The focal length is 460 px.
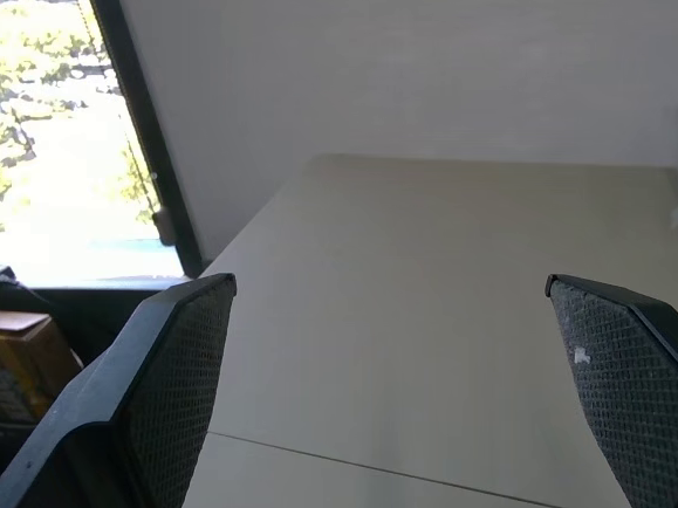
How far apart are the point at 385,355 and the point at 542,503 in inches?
4.87

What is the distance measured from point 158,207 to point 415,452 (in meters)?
0.845

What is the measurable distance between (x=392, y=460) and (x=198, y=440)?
7.27 inches

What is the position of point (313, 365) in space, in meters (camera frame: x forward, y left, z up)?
(0.301, 0.017, -0.073)

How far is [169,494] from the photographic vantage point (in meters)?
0.068

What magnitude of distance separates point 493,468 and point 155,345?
8.31 inches

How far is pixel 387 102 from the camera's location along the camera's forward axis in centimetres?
79.8

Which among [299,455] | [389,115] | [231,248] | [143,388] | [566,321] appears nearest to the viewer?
[143,388]

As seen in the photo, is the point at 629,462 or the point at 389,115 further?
the point at 389,115

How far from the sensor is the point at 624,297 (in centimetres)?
7.8

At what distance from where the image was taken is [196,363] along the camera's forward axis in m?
0.078

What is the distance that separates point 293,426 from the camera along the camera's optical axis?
26.2 cm

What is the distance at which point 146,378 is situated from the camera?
6.3 centimetres

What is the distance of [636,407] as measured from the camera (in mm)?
71

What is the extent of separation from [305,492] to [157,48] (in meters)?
0.841

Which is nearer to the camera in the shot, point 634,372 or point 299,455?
point 634,372

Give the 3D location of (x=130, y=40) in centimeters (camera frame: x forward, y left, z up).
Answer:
(84.8, 38.3, 39.3)

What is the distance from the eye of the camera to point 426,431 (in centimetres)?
25.0

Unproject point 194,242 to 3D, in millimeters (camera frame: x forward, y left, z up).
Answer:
(970, 300, 23)

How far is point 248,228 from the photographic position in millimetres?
527

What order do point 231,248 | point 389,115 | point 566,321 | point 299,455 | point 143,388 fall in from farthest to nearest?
point 389,115
point 231,248
point 299,455
point 566,321
point 143,388

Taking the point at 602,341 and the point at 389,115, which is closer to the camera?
the point at 602,341

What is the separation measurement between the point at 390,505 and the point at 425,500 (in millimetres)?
17
